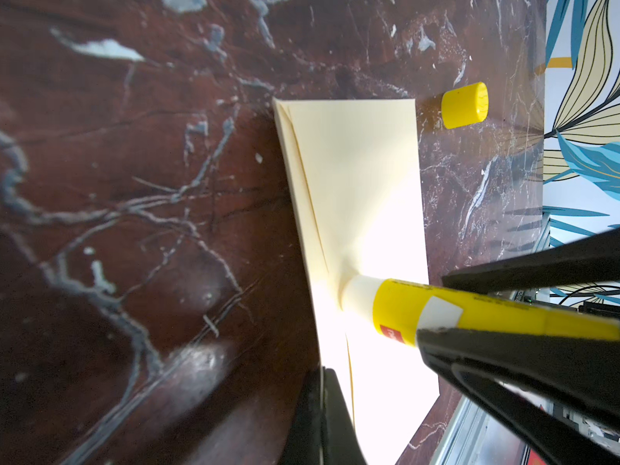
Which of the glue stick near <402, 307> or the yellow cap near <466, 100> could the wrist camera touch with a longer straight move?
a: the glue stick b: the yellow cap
b
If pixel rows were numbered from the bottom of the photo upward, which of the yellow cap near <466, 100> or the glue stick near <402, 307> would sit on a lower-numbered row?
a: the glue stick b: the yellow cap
a
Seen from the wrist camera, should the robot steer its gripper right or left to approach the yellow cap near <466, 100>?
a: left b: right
b
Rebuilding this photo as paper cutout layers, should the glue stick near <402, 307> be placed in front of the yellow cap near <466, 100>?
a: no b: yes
b
